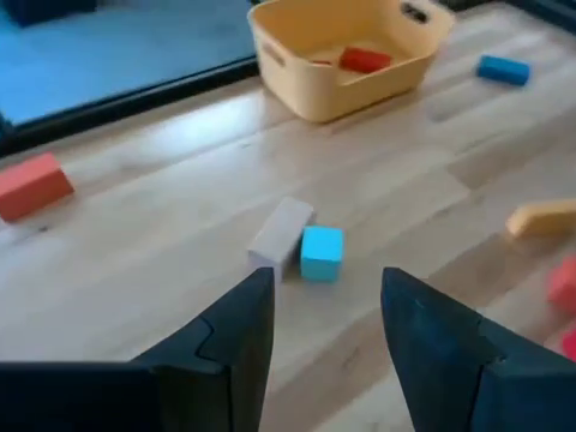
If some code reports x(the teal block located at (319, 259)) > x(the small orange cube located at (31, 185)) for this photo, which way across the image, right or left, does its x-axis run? Right.
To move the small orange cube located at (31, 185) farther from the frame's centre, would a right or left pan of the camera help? Right.
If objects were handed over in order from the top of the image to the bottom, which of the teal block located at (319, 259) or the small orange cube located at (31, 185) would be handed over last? The teal block.
